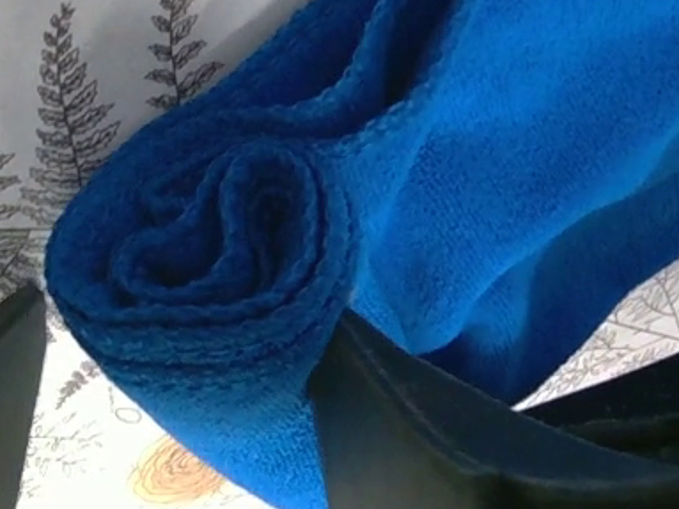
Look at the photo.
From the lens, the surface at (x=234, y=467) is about 14.9 centimetres away.
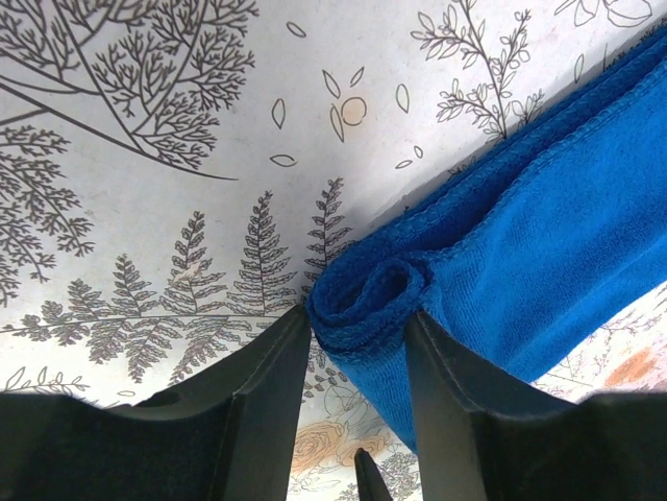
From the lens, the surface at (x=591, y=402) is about 3.4 centimetres away.
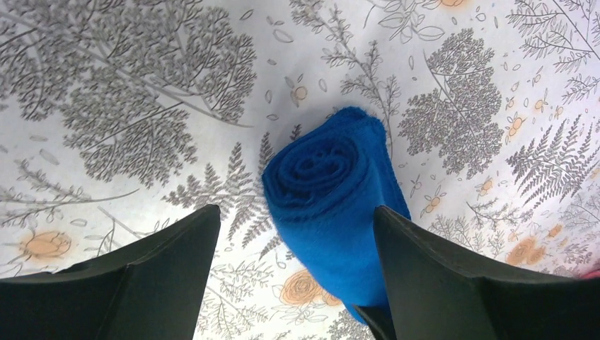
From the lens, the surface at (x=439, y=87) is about 21.1 centimetres away.
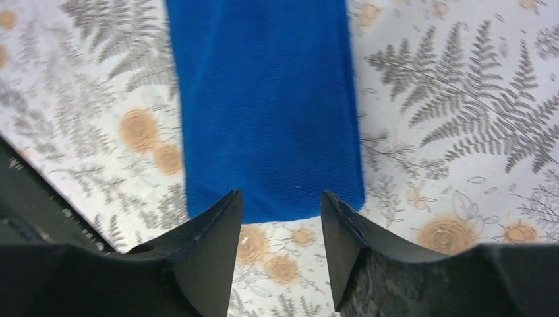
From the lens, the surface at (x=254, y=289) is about 27.2 centimetres away.
